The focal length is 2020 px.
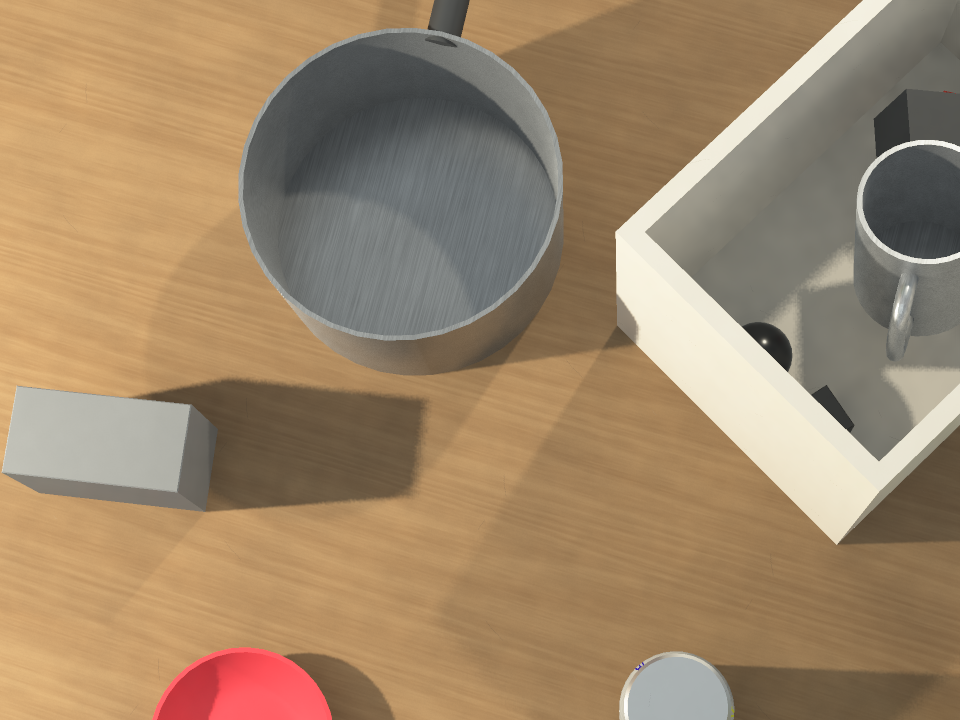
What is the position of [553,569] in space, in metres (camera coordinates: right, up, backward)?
(0.047, -0.134, -1.291)

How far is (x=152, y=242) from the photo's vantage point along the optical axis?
1.358m

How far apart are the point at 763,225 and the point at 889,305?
0.177 m

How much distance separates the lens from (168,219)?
136.1 cm

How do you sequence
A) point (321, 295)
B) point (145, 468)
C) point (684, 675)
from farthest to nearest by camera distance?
point (321, 295) → point (145, 468) → point (684, 675)

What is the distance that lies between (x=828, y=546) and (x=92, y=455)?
18.32 inches

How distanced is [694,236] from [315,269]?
26.7 cm

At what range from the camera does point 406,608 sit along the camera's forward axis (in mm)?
1292

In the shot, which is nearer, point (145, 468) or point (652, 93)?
point (145, 468)

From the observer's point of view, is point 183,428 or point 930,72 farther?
point 930,72

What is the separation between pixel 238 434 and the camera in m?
1.325

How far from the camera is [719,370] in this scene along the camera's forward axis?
1.166 metres

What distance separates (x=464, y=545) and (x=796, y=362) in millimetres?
245

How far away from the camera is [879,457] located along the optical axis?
128.9 cm

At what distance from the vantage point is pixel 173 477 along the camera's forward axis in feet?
4.053

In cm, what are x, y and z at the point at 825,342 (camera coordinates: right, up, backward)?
(22.4, 1.1, -130.8)

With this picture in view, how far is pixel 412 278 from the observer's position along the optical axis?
1335 millimetres
